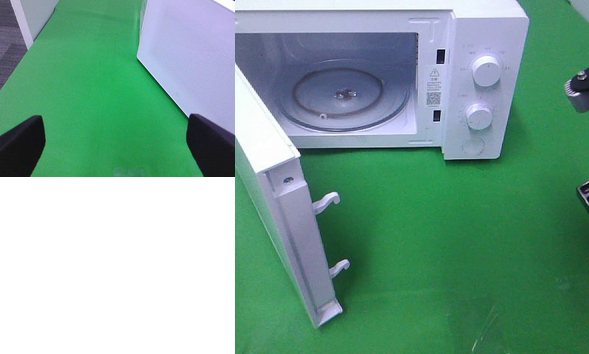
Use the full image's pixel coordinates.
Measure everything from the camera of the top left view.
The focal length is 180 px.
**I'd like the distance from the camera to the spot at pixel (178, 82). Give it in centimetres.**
Approx. 40.8 cm

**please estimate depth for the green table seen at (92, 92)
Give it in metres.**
Approx. 0.461 m

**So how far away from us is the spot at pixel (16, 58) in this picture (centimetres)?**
Approx. 157.6 cm

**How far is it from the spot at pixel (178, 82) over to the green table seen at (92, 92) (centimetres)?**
Approx. 21.0 cm

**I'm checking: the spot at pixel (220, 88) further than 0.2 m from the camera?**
Yes

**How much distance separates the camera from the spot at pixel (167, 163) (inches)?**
Approx. 14.0 in

